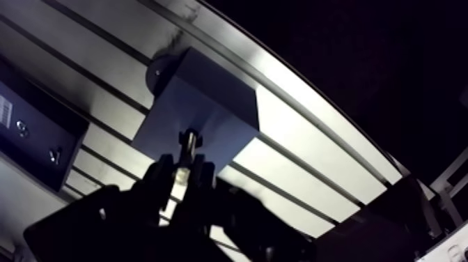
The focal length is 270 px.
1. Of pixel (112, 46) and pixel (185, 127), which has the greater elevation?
pixel (185, 127)
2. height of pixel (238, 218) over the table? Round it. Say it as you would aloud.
sixteen centimetres
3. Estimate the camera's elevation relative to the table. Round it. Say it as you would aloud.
twenty-three centimetres
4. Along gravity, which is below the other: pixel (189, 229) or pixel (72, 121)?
pixel (72, 121)
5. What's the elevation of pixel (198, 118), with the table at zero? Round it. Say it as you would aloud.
seven centimetres
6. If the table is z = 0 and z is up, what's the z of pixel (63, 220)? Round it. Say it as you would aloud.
eighteen centimetres
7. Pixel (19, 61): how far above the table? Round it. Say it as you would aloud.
zero centimetres
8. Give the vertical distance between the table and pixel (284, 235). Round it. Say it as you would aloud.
seventeen centimetres
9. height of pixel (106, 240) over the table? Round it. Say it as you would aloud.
nineteen centimetres
